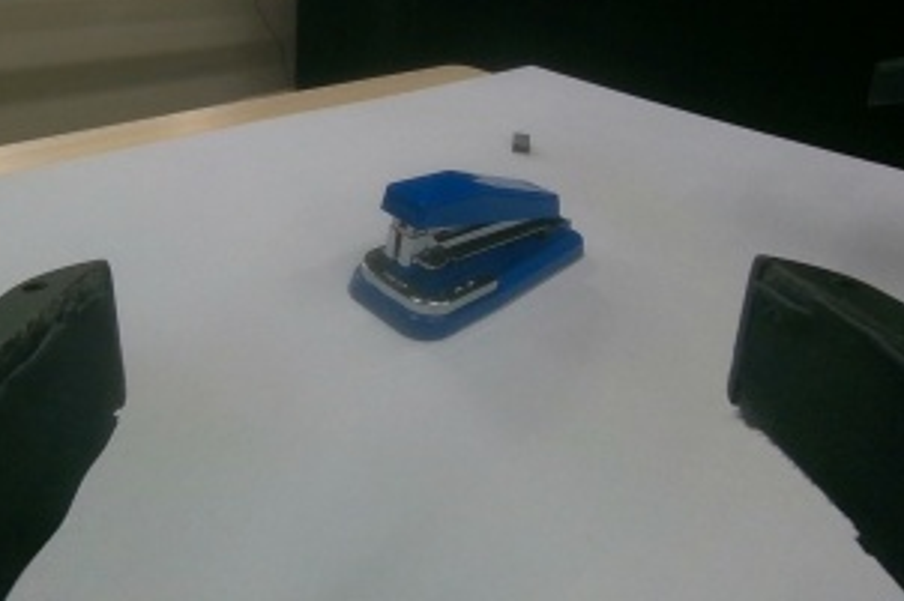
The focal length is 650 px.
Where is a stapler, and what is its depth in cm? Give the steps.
Position in the image: (480, 240)
Opposite edges: (357, 298), (539, 188)
Apparent size = √((539 - 357)² + (298 - 188)²) = 213 px
Real size ≈ 10.7 cm
Depth = focal length × real size / apparent size = 650 × 10.7 / 213 = 32.7 cm
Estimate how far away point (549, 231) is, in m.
0.346
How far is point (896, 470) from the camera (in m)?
0.065
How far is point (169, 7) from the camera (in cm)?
162.3
